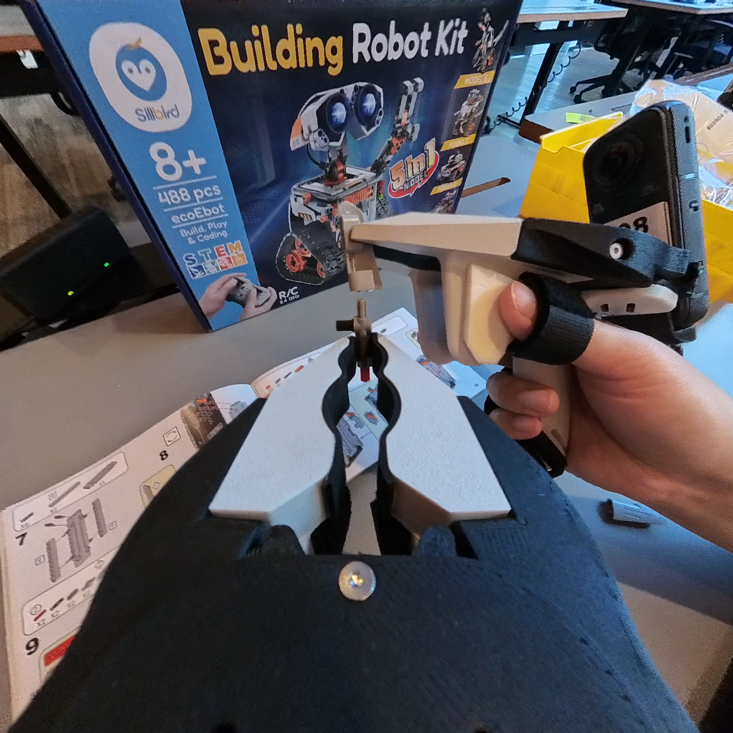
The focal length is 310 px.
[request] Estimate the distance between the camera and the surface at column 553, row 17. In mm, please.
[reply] 1777 millimetres
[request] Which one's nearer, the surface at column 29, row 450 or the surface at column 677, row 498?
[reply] the surface at column 677, row 498
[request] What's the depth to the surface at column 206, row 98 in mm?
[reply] 184 millimetres
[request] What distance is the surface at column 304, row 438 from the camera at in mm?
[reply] 82 millimetres
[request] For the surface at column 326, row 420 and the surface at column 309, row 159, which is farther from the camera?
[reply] the surface at column 309, row 159
